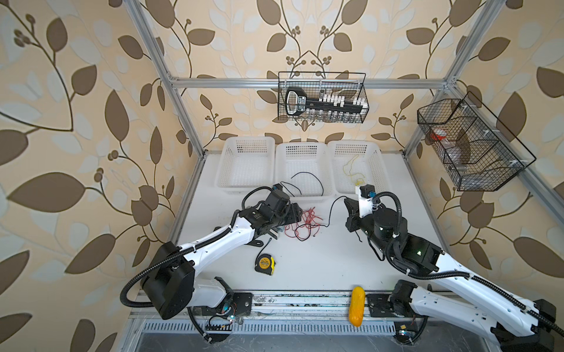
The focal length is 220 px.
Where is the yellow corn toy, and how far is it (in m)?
(357, 299), 0.734 m
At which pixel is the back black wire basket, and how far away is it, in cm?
(303, 97), 83.4 cm
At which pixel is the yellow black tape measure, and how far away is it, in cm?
(265, 264), 81.3 cm
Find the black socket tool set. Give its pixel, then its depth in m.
(297, 102), 0.856 m
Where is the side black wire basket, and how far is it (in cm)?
(464, 135), 81.2 cm
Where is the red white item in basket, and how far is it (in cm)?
(439, 135), 82.1 cm
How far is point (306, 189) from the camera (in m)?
1.067
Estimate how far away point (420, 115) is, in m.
0.844
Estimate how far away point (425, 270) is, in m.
0.471
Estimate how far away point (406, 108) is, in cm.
103.5
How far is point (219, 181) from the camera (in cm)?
99.8
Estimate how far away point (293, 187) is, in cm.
107.1
